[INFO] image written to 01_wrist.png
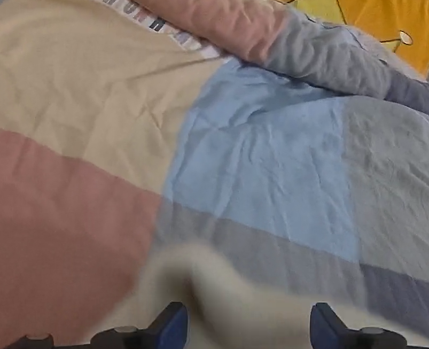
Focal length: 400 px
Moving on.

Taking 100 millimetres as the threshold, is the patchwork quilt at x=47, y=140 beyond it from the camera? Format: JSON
{"result": true}
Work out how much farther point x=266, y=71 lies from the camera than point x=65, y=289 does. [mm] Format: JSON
{"result_mm": 260}
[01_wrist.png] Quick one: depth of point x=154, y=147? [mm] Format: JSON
{"result_mm": 311}
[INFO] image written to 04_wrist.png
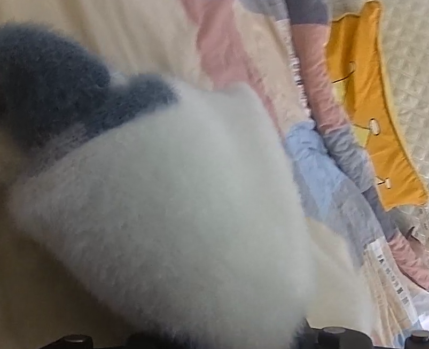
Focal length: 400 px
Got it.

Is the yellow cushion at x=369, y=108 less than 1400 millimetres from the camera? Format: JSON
{"result": true}
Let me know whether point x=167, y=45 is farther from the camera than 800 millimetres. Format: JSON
{"result": false}
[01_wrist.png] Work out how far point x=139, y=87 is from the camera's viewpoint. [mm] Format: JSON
{"result_mm": 357}
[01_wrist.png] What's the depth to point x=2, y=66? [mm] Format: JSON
{"result_mm": 295}
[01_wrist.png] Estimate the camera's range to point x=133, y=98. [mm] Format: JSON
{"result_mm": 342}
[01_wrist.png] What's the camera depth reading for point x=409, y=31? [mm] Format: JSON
{"result_mm": 667}
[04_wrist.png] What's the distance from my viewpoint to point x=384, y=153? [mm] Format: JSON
{"result_mm": 1124}
